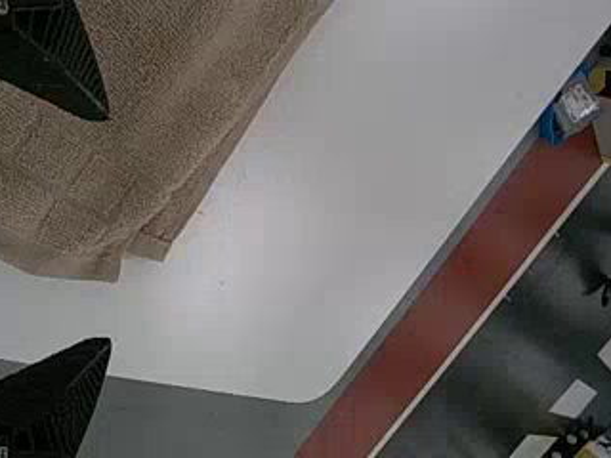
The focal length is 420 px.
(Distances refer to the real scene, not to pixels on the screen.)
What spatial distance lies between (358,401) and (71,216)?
2.512 metres

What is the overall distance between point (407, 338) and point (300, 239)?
225.0cm

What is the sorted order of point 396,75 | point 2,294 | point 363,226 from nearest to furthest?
1. point 2,294
2. point 396,75
3. point 363,226

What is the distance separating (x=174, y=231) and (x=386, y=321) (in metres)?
2.075

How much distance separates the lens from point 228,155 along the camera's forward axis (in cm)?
25.4

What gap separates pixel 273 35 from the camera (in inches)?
8.96

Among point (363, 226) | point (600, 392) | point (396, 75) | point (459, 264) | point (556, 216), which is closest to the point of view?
point (396, 75)

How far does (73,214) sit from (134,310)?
3.64 inches

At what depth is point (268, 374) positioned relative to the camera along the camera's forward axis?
0.391 metres

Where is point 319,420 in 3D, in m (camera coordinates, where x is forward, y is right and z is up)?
(2.360, 0.077, -1.091)

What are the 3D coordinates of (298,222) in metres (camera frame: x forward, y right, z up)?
(0.326, -0.006, 0.005)

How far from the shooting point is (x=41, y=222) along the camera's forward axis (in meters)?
0.204

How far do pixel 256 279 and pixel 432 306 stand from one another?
2231 millimetres

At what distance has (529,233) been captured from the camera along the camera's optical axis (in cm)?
263.9

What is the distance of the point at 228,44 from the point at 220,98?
0.093ft

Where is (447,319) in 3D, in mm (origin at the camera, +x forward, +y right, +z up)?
(2578, 857, -552)

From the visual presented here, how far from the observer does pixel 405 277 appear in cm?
44.3

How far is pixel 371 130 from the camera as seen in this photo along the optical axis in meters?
0.324

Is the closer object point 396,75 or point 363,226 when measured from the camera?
point 396,75

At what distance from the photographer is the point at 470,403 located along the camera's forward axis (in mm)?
3614

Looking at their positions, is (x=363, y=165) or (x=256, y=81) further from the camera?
(x=363, y=165)

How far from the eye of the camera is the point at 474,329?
287.0 centimetres

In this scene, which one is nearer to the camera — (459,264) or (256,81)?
(256,81)
